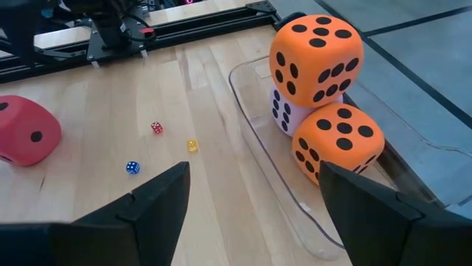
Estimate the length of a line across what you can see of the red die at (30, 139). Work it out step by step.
Actual size ~ 9.8 cm
Edges: (30, 100), (30, 165)
Size in pixels = 165 - 100 = 65 px
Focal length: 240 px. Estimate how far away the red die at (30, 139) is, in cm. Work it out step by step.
Depth = focal length * actual size / size in pixels = 240 * 9.8 / 65 = 36.2 cm
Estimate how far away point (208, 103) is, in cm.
43.4
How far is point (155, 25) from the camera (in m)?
0.57
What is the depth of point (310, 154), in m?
0.30
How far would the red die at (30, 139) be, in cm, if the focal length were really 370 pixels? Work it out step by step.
Depth = focal length * actual size / size in pixels = 370 * 9.8 / 65 = 55.8 cm
